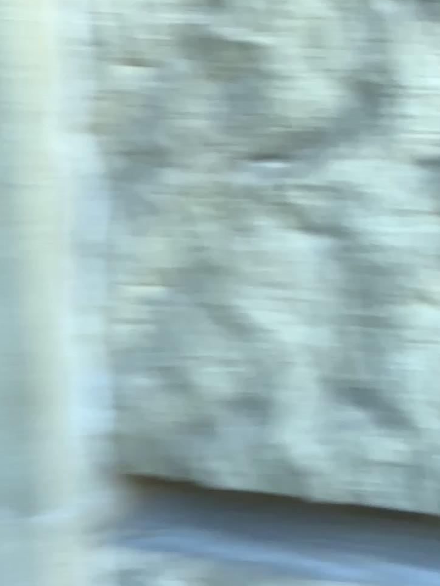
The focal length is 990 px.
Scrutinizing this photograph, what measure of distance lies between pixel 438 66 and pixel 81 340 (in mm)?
381

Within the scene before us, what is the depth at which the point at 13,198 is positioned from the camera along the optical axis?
32.2 inches

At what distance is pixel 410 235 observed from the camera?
71cm

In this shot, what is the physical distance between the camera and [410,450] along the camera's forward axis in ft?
2.40

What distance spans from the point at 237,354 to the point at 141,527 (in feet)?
0.68

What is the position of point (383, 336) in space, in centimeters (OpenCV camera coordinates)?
(12, 3, 73)

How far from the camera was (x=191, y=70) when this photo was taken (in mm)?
775

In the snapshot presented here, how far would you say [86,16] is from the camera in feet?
2.65

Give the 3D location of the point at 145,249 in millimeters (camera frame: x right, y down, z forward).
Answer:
(-61, -36, 810)

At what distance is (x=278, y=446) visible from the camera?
78 centimetres

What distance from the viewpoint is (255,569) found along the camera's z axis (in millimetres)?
816

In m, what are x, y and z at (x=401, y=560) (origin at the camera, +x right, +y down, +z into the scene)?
(0.14, 0.21, 0.80)

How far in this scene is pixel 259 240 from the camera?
768 millimetres

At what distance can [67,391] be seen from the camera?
2.81 feet
